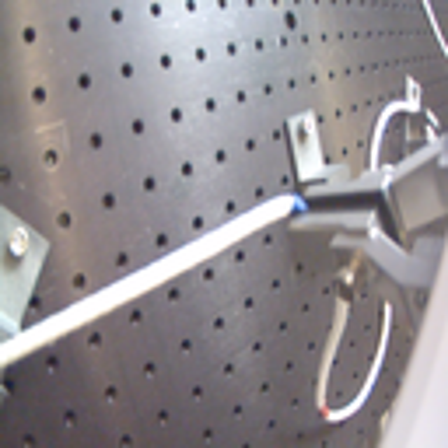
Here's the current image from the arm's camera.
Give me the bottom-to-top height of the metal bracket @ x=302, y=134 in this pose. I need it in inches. roughly 1.1 inches
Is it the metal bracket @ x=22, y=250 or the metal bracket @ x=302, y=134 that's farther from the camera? the metal bracket @ x=302, y=134
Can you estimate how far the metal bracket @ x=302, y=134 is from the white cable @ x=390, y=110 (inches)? roughly 5.4 inches
